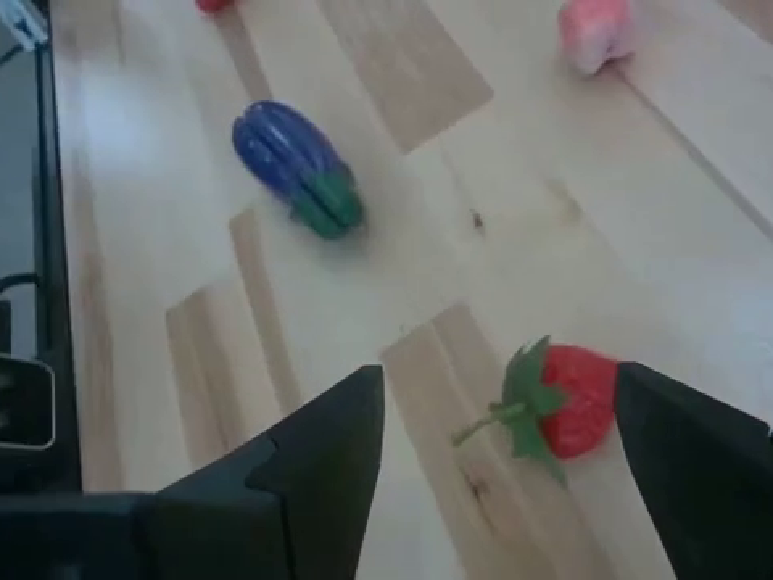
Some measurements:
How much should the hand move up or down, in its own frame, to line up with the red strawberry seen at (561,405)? down by 2.3 cm
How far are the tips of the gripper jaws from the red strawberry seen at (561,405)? approx 4.0 cm
